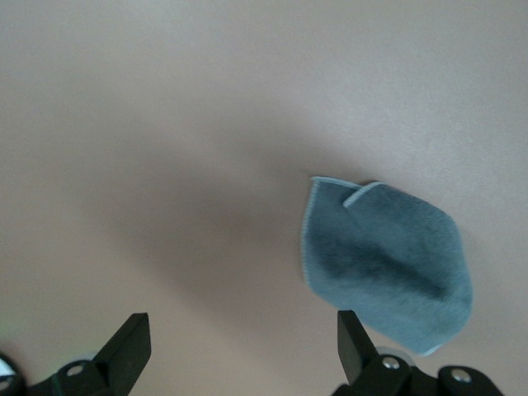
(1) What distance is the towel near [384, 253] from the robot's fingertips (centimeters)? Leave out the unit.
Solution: 19.6
